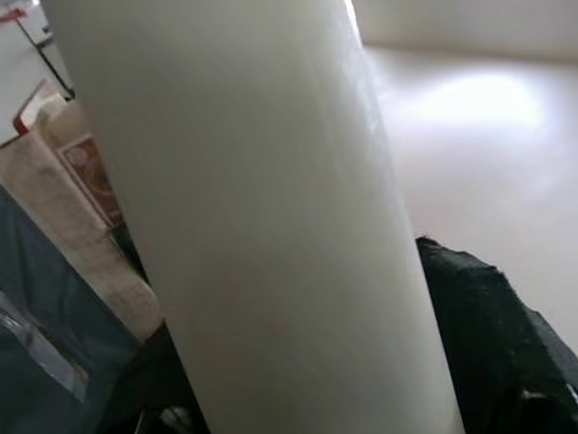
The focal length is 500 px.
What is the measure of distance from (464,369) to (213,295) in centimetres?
3.4

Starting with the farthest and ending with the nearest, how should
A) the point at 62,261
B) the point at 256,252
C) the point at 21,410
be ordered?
the point at 62,261 → the point at 21,410 → the point at 256,252

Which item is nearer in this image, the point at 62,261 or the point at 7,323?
the point at 7,323

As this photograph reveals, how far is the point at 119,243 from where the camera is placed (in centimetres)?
100.7

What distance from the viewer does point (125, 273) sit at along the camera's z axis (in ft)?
3.373

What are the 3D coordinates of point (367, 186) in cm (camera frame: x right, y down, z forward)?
(0.9, -0.4, 5.6)

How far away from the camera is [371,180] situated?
2.24 inches

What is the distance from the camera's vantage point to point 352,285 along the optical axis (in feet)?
0.179

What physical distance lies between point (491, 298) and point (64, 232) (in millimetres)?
1010

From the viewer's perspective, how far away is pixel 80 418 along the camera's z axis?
45.1 cm

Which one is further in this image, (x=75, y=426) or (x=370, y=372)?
(x=75, y=426)

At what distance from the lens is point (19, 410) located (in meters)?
0.375

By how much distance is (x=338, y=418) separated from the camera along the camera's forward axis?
5.5 cm

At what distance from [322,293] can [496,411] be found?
0.088 ft

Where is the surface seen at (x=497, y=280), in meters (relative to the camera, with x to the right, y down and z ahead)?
(0.029, 0.009, 0.069)

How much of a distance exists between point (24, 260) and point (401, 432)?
582 mm

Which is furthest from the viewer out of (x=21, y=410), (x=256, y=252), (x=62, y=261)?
(x=62, y=261)

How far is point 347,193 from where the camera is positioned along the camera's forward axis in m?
0.055

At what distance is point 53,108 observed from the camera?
100.6 cm

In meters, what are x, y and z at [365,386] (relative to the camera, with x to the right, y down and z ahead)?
(0.009, 0.019, 0.055)

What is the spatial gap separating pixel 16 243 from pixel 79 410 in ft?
0.696

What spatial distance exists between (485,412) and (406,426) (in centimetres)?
1.2

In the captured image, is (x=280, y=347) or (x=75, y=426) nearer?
(x=280, y=347)
